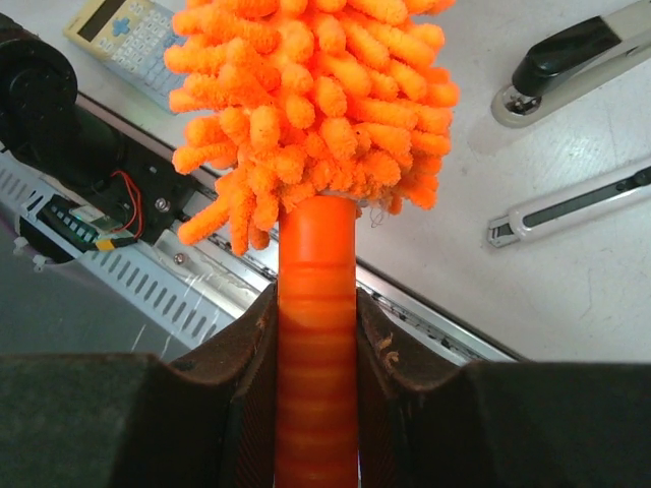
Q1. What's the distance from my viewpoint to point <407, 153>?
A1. I'd say 115 mm.

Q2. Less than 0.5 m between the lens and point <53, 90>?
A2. Yes

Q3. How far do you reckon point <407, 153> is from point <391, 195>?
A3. I get 19 mm.

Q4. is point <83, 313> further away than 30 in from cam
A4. No

